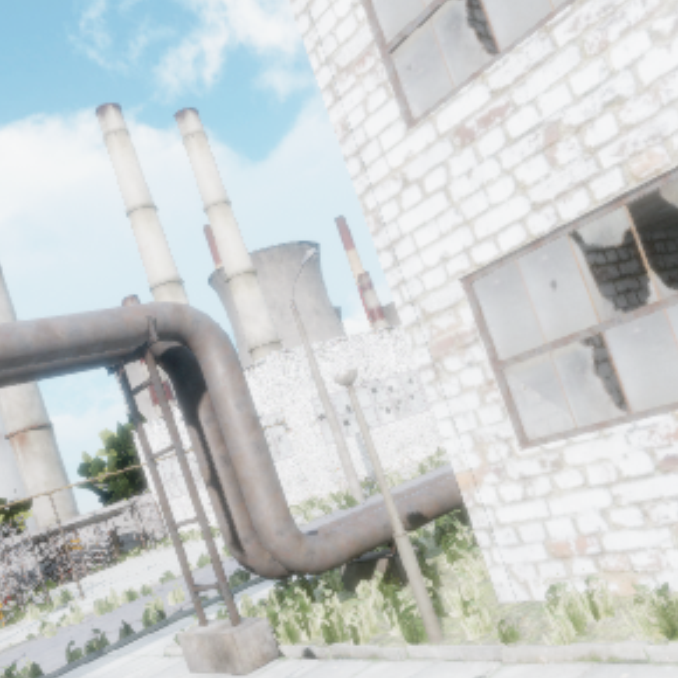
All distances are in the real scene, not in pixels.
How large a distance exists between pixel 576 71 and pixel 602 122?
0.58 m

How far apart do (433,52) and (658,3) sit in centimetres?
503

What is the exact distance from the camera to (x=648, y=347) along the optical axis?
12.6 m

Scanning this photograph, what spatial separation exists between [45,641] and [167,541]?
86.1 feet

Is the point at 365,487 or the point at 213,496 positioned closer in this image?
the point at 213,496

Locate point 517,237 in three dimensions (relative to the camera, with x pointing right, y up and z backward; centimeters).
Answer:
(195, 107, -814)

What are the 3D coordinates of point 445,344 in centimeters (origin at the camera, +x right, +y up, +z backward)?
(131, -11, -913)

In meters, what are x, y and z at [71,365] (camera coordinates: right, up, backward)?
(-3.87, -0.44, -10.99)

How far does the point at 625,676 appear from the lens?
19.1 feet

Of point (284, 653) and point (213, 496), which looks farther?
point (213, 496)

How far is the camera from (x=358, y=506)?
28944 millimetres

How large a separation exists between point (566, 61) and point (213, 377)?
646cm

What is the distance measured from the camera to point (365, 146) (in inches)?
378

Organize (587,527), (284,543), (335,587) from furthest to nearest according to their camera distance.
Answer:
1. (335,587)
2. (284,543)
3. (587,527)

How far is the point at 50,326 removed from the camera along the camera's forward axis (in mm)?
9850

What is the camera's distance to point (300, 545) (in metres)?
11.0

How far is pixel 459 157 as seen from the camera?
856 centimetres

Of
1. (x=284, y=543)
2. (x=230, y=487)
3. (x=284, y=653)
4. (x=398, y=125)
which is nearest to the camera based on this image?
(x=398, y=125)

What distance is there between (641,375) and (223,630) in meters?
7.76

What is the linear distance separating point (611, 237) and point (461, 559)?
6166mm

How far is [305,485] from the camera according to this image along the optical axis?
123 feet

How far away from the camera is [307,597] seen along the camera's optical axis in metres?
13.1
